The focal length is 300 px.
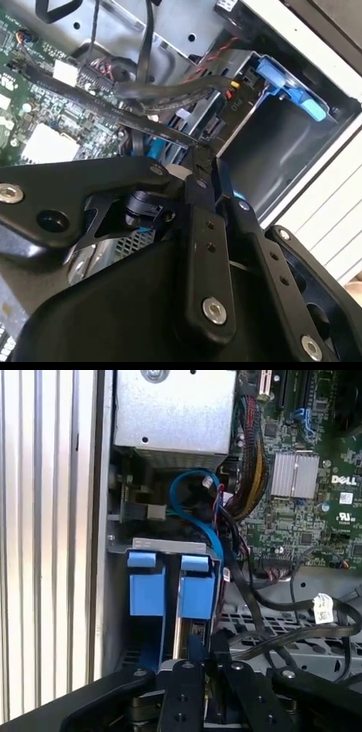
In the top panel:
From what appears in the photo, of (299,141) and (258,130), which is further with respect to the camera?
(258,130)

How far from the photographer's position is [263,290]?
0.260 ft

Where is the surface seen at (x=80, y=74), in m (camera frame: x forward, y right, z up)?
(0.285, -0.095, 0.100)

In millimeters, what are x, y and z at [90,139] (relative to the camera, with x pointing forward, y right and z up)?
(312, -94, 43)

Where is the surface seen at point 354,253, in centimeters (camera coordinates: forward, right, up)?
(41.8, 25.2, -10.4)

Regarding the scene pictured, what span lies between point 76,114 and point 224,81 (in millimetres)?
192

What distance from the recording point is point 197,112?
201 mm

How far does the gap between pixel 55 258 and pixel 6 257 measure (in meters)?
0.010

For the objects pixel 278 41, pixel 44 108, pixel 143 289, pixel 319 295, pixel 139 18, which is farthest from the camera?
pixel 44 108

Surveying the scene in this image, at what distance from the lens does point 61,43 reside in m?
0.284

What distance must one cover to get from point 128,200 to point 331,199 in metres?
0.348

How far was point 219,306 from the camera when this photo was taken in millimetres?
66

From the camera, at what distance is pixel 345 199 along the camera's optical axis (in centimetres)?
37.7

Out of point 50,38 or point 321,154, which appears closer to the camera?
point 321,154

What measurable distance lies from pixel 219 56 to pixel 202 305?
19.0 centimetres

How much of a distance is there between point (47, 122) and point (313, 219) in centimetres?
34.1

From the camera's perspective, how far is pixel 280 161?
213 millimetres

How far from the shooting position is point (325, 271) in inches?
4.05

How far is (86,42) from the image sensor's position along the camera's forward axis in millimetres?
284

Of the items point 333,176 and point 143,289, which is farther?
point 333,176

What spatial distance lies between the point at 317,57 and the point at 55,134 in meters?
0.250

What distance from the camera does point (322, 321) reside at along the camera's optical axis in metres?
0.090

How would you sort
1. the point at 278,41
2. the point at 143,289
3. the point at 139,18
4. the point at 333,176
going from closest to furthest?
the point at 143,289 → the point at 278,41 → the point at 139,18 → the point at 333,176
